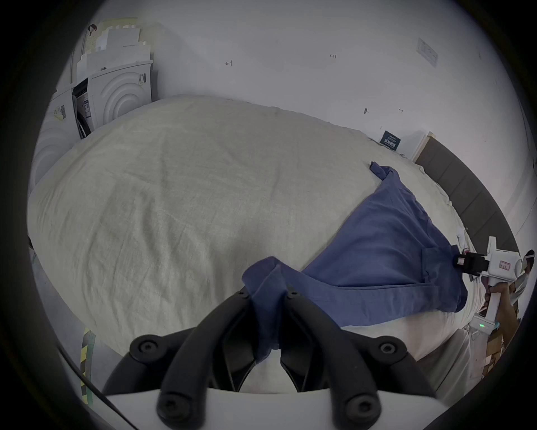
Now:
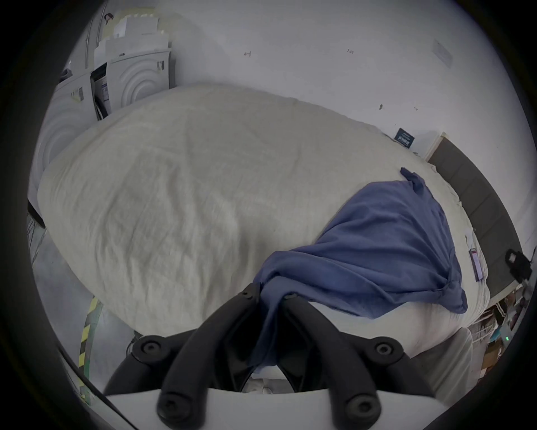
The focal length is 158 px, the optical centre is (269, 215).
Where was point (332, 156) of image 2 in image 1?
[314, 173]
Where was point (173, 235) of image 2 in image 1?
[151, 277]
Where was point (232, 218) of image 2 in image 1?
[206, 258]
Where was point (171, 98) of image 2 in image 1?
[151, 115]
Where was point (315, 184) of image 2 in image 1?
[295, 209]
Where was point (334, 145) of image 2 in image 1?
[317, 159]
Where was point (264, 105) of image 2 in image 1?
[244, 118]
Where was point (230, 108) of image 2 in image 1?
[209, 125]
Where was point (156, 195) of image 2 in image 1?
[132, 233]
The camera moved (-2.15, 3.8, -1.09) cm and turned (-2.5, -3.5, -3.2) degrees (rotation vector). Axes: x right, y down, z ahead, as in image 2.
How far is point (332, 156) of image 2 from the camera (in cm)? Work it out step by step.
Same point in image 1: (314, 173)
Lens distortion: too large to triangulate
Depth by eye: about 35.8 cm
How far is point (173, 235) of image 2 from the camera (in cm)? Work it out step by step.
Same point in image 1: (151, 277)
Lens distortion: too large to triangulate
Depth by eye: about 17.3 cm
